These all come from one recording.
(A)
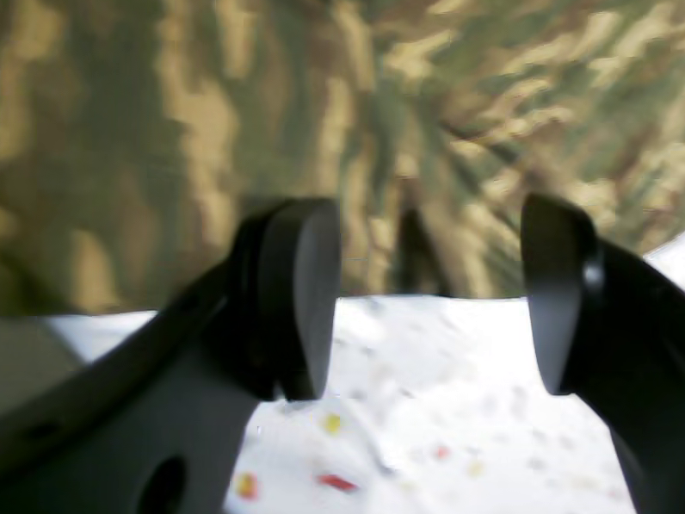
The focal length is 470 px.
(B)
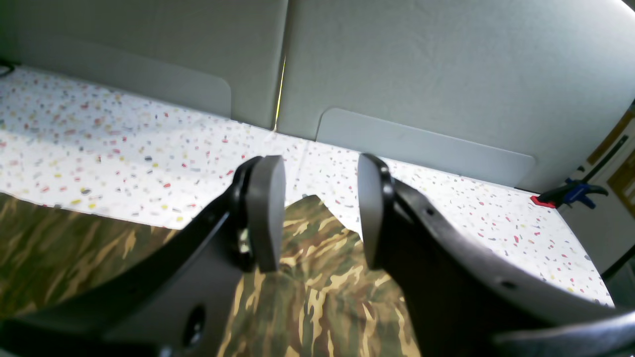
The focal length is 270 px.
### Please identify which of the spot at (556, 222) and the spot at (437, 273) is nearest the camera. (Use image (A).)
The spot at (556, 222)

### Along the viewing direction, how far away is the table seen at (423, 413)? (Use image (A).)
25.8 cm

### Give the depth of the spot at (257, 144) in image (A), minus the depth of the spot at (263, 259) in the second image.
12.6 cm

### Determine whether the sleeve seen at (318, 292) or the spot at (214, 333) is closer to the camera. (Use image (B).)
The spot at (214, 333)

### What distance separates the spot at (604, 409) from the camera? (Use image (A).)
7.8 cm

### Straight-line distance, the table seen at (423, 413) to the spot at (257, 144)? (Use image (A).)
16.4 cm

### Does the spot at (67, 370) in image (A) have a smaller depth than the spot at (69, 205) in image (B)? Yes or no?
Yes

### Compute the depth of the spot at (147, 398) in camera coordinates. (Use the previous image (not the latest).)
6.7 cm

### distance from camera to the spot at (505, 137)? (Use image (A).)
25.9 cm

